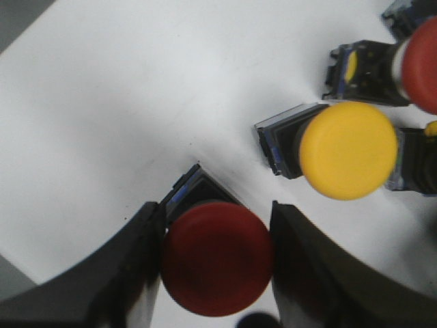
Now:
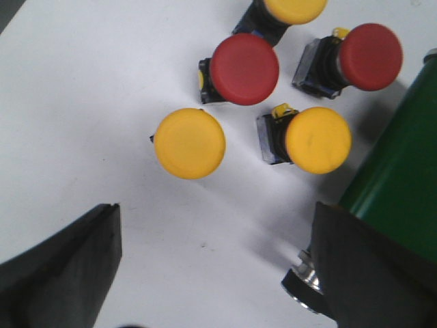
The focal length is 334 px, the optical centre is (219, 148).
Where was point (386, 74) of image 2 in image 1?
out of view
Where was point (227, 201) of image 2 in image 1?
[322, 222]
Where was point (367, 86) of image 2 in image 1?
out of view
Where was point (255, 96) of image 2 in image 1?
out of view
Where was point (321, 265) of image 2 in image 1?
on the gripper
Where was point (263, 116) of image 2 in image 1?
[402, 129]
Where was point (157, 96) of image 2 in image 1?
[271, 77]
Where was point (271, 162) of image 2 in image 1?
[395, 188]
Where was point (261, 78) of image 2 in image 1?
out of view
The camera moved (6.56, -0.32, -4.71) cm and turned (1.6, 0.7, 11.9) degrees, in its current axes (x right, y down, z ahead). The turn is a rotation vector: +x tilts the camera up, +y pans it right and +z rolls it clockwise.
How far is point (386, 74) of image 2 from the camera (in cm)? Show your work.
Same point in image 1: out of view, so can't triangulate
Estimated depth ~ 19.5 cm
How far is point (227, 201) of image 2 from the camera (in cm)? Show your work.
Same point in image 1: (322, 222)
Lens distortion: small
With the camera's turn undone = (322, 222) rotated by (-1.6, -0.7, -11.9) degrees = (332, 209)
Shift in x = 332 - 227 = 105 px
Pixels from centre = 332 - 219 = 113 px
Depth = (focal length * move right - pixels from centre * move ahead) / shift = (334 * 6.56 - 113 * (-4.71)) / 105 = (2191.04 - (-532.23)) / 105 = 2723.27 / 105 = 25.9 cm
